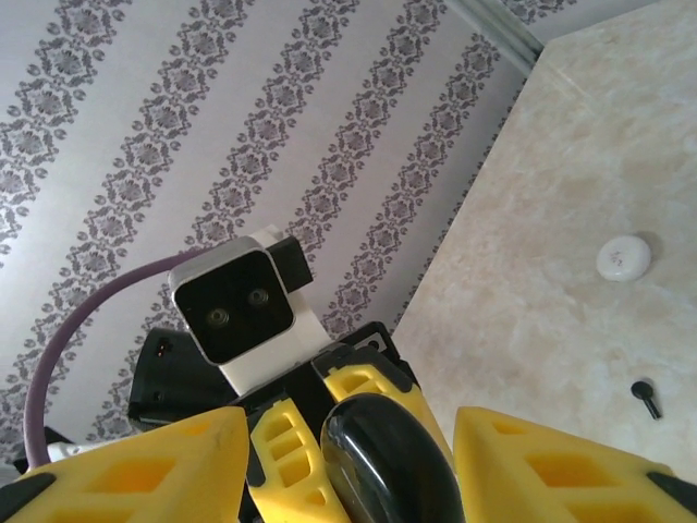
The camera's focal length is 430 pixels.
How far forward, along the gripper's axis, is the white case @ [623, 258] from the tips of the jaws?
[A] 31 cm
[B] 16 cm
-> [A]
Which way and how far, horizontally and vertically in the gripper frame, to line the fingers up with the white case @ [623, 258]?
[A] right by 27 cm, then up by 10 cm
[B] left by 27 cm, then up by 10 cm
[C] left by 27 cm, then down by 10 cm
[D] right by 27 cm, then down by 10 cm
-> [D]
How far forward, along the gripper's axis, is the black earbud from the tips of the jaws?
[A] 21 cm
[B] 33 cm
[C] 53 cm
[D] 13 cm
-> [A]
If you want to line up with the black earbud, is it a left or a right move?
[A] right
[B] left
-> [A]
